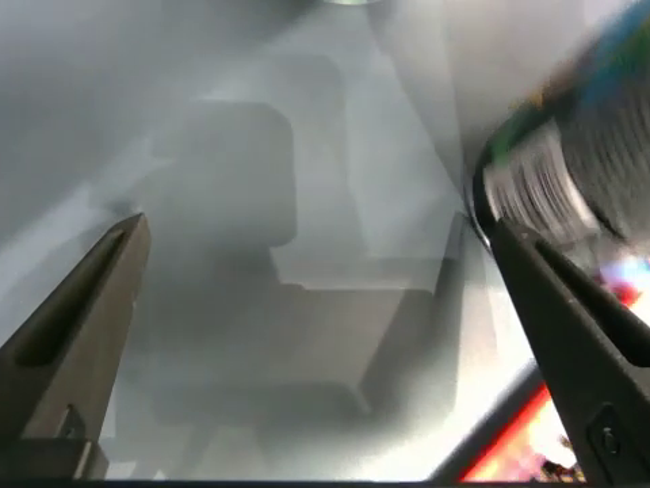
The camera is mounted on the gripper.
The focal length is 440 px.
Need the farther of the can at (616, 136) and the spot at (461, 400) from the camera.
The spot at (461, 400)
